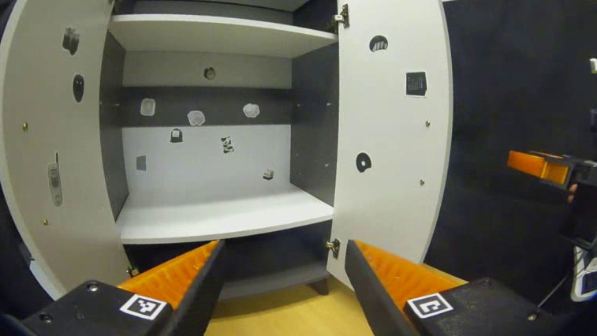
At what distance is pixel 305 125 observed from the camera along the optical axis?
2.145 ft

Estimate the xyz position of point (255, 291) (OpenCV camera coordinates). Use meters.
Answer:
(-0.093, 0.326, 0.511)

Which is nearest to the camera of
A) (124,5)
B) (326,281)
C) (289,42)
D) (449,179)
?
(124,5)

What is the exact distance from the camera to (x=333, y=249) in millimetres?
553

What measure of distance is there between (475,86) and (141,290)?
1.441m

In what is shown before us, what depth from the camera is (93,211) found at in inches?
9.79

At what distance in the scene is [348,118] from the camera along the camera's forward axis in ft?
1.532

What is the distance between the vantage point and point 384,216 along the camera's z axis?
16.14 inches

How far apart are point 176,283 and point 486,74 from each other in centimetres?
149.9

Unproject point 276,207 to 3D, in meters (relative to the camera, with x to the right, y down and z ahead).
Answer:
(-0.050, 0.106, 0.577)

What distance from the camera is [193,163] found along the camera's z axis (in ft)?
2.090

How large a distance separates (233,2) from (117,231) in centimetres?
69.4

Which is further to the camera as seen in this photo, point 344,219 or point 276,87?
point 276,87

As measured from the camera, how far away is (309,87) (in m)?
0.606

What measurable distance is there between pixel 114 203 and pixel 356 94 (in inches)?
21.38

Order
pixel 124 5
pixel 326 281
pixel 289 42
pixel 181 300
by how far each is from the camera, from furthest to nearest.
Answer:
pixel 326 281 → pixel 289 42 → pixel 124 5 → pixel 181 300

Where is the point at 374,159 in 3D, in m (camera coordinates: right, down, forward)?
(0.132, -0.014, 0.420)

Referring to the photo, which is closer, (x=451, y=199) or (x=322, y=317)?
(x=322, y=317)

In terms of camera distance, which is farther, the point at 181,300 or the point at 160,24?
the point at 160,24

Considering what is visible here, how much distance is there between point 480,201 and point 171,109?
1383mm

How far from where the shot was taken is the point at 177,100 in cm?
57.6

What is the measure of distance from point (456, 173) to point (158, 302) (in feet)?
4.006

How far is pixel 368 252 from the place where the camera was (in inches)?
5.36
